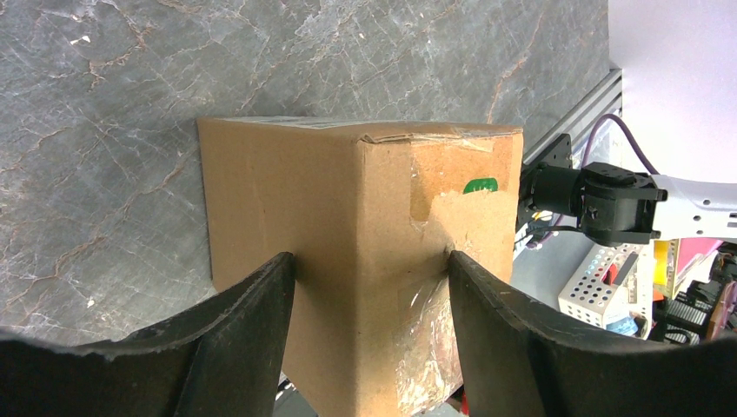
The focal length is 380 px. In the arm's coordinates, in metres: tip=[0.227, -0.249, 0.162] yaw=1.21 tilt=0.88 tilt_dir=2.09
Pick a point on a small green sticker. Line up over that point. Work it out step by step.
Small green sticker: pixel (480, 184)
Where the gripper would land: (369, 256)
Gap right in the image ≈ 0.038 m
Gap up in the image ≈ 0.027 m
Image right, in the arm's axes = (cos(yaw), sin(yaw)) = (cos(1.21), sin(1.21)) = (0.353, 0.936)
Image up, in the arm's axes = (-sin(yaw), cos(yaw)) = (-0.936, 0.353)
Move = gap right × image right + gap up × image up = 0.038 × (0.353, 0.936) + 0.027 × (-0.936, 0.353) = (-0.012, 0.045) m
Target = tip + move = (0.227, -0.249) + (-0.012, 0.045) = (0.215, -0.204) m
Length of the move = √((-0.012)² + 0.045²) = 0.047 m
Lined up before the move (within 0.02 m)? 0.047 ≥ 0.02, so no
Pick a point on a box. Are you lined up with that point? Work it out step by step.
Box: pixel (336, 191)
Where the gripper would land: (369, 256)
Gap right in the image ≈ -0.022 m
Gap up in the image ≈ 0.031 m
Image right, in the arm's axes = (cos(yaw), sin(yaw)) = (cos(1.21), sin(1.21)) = (0.353, 0.936)
Image up, in the arm's axes = (-sin(yaw), cos(yaw)) = (-0.936, 0.353)
Move = gap right × image right + gap up × image up = -0.022 × (0.353, 0.936) + 0.031 × (-0.936, 0.353) = (-0.037, -0.010) m
Target = tip + move = (0.227, -0.249) + (-0.037, -0.010) = (0.190, -0.259) m
Length of the move = √((-0.037)² + (-0.010)²) = 0.038 m
Lined up (within 0.02 m)? 0.038 ≥ 0.02, so no
